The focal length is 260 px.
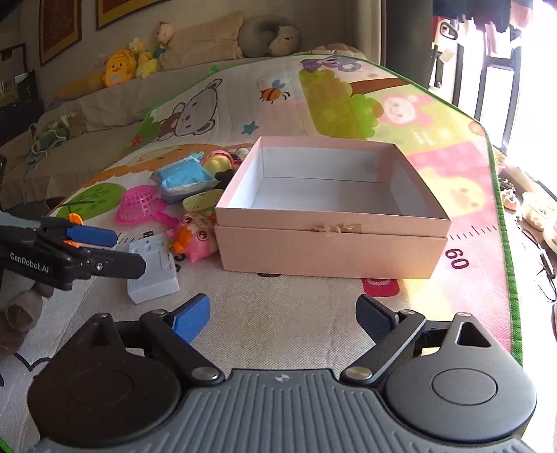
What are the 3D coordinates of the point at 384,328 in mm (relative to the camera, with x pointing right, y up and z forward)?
(42, -38, 96)

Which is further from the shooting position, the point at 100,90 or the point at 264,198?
the point at 100,90

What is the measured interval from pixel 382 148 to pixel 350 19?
82.2 cm

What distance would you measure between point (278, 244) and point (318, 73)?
1.692 ft

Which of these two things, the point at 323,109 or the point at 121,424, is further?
the point at 323,109

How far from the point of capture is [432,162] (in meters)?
0.364

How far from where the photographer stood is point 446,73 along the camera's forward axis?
102.53 inches

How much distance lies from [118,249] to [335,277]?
0.813 feet

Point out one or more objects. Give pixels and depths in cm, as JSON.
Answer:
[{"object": "play mat", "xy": [313, 314], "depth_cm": 20.0}, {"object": "pink strainer", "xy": [139, 204], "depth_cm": 29.7}, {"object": "yellow toy", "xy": [198, 200], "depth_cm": 29.2}, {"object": "blue packet", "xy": [185, 176], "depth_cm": 30.6}, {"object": "open pink box", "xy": [331, 244], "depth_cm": 20.6}]

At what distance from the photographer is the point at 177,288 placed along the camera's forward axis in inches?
8.49

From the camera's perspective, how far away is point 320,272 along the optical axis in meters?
0.226

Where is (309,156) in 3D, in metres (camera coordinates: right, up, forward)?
(0.038, 0.112, 0.356)

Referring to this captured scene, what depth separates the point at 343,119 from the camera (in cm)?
48.2

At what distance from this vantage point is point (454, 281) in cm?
21.1

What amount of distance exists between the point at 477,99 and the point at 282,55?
276.7cm

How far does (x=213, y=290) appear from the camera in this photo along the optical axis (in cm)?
22.1

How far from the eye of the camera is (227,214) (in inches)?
7.94

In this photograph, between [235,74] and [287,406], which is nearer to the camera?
[287,406]
